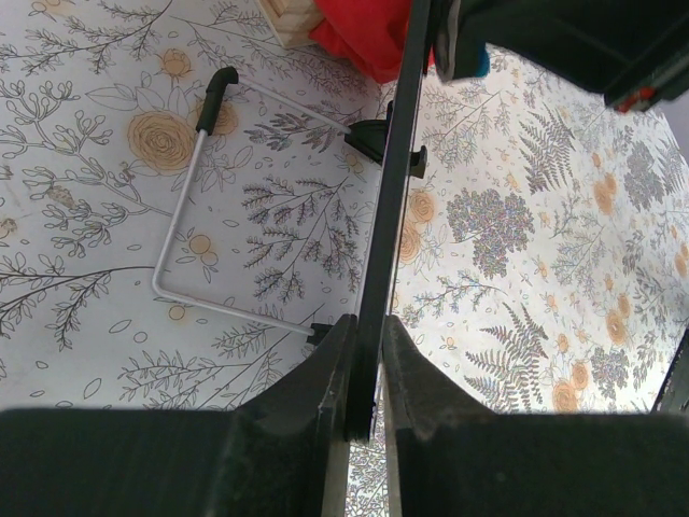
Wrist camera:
| distance from camera to the spot at (223, 126) (inches) | 12.0 |
| farther target (the spot at (37, 137), the spot at (496, 95)) | spot at (496, 95) |
| d(the spot at (444, 80), the spot at (684, 343)) (inches) | 23.8 |
